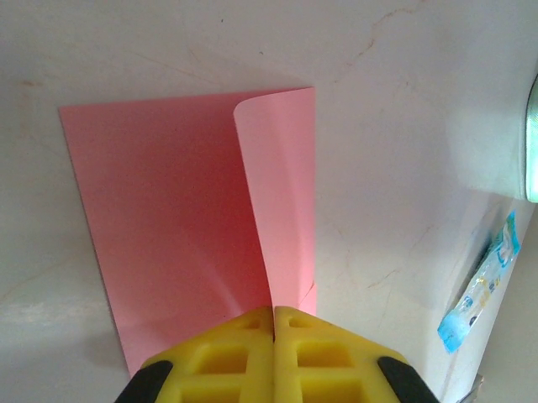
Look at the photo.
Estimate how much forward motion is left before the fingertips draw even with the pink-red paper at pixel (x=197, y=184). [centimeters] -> 3.7 centimeters
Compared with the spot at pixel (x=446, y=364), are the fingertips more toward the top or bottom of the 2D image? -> top
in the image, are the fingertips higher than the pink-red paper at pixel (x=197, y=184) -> no
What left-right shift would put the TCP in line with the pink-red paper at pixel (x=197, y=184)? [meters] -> 0.027 meters left
